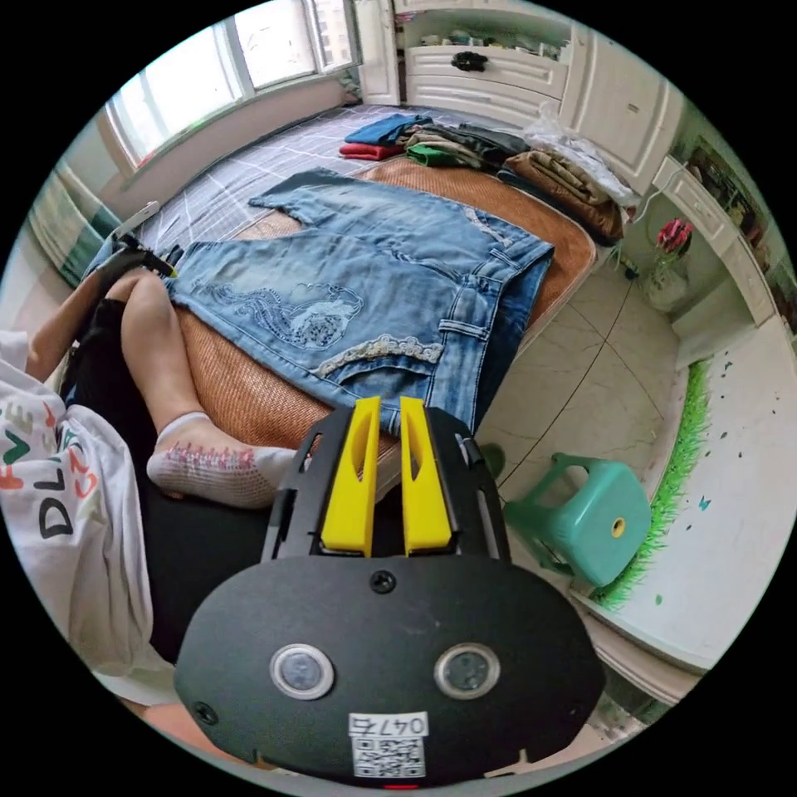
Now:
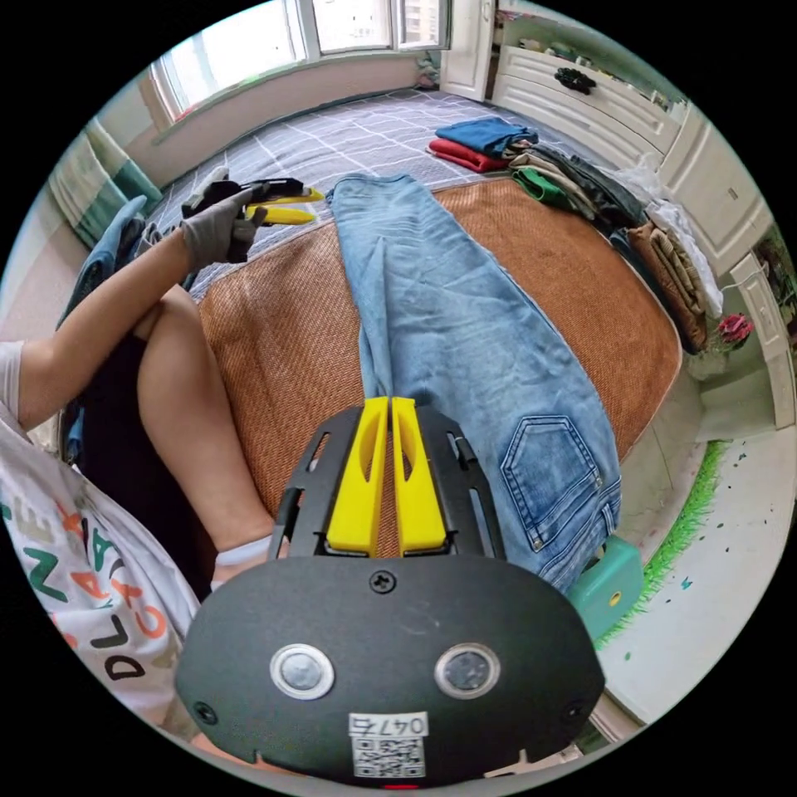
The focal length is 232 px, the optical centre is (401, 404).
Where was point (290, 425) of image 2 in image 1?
[223, 338]
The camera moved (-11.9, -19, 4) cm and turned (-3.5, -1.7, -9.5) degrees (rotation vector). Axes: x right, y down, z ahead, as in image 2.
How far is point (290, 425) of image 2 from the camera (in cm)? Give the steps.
Match in image 1: (223, 338)
Lens distortion: too large to triangulate
Depth by eye ≈ 25.5 cm
